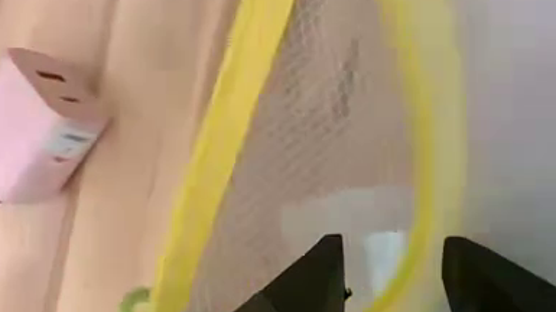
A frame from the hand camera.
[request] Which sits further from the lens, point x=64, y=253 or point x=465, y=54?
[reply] point x=64, y=253
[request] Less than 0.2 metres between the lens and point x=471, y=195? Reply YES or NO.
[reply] YES
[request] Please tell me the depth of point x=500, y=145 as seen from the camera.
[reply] 0.131 metres
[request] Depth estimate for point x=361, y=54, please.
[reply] 0.149 metres
